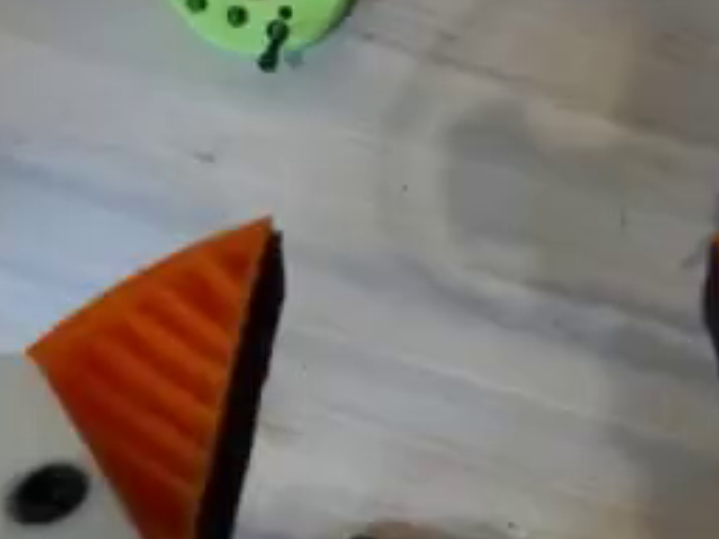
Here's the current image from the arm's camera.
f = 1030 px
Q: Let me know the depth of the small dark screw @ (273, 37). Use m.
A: 0.47 metres.
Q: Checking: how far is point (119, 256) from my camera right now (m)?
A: 0.52 metres.
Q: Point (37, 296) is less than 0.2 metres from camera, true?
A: No.
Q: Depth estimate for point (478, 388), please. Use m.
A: 0.51 metres.
